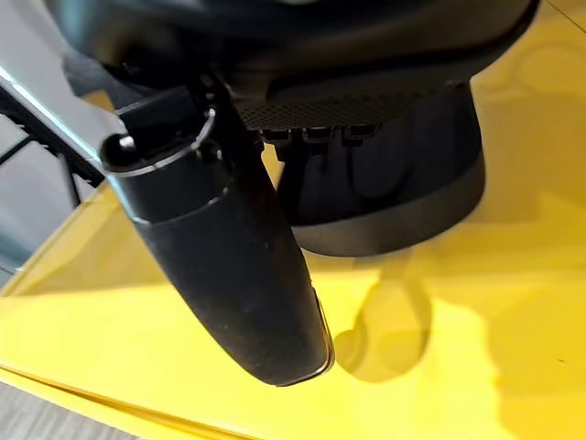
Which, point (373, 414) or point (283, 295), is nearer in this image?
point (283, 295)

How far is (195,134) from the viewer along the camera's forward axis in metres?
0.05

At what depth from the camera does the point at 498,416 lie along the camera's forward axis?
0.11 m

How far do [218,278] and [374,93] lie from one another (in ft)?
0.18

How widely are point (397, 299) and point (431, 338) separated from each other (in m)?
0.03

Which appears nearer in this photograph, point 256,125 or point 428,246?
point 256,125

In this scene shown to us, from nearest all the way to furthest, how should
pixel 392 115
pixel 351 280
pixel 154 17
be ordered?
pixel 154 17 → pixel 392 115 → pixel 351 280

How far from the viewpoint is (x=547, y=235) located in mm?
149

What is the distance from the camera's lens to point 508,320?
13.3 cm

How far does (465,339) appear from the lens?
13.5cm

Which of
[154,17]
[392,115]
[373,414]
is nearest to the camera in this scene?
[154,17]

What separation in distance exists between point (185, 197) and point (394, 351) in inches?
5.36

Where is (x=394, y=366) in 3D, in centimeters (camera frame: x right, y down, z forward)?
(5.1, 6.9, 14.0)

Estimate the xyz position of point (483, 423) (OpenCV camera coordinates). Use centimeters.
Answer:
(7.9, 8.0, 11.3)

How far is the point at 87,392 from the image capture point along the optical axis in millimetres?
246

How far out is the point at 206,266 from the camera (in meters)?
0.06

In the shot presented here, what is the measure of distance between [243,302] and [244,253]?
0.01 m

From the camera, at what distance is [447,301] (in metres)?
0.15

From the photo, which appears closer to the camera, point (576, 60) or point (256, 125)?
point (256, 125)

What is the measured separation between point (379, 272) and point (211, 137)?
0.15m

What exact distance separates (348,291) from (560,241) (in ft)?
0.38

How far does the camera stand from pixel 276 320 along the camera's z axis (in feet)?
0.24

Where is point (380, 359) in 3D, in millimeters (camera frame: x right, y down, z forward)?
(46, 68, 144)
